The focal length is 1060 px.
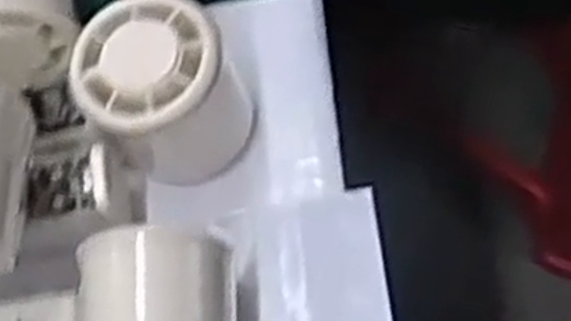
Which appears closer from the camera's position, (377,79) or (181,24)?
(181,24)

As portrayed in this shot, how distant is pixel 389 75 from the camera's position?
1.096 meters

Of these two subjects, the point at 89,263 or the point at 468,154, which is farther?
the point at 468,154

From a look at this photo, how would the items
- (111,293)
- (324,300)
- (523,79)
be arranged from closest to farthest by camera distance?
(111,293) → (324,300) → (523,79)

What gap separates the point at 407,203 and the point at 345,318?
29.38 inches

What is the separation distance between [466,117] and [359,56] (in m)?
0.133

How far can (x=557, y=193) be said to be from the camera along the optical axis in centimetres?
112.9

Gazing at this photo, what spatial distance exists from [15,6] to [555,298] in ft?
2.796

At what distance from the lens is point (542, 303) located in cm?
115.2

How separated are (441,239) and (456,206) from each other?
41 millimetres

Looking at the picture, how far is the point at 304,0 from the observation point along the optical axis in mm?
470

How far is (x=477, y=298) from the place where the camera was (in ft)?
3.790

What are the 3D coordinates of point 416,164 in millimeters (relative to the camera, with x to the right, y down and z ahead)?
(141, 4, 1135)

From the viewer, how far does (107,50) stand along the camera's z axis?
1.339 feet

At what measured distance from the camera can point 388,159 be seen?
1133mm

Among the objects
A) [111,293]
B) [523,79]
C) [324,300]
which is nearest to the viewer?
[111,293]

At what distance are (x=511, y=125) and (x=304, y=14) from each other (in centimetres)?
68.6

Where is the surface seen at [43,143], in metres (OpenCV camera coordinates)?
(-0.092, -0.006, 0.416)

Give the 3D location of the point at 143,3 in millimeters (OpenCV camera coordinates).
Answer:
(-54, -60, 414)

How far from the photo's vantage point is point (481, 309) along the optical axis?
115.6 centimetres

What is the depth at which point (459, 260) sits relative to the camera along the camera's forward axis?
3.785ft

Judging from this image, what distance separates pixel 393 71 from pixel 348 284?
2.297 ft

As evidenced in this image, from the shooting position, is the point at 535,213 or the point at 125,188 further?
the point at 535,213
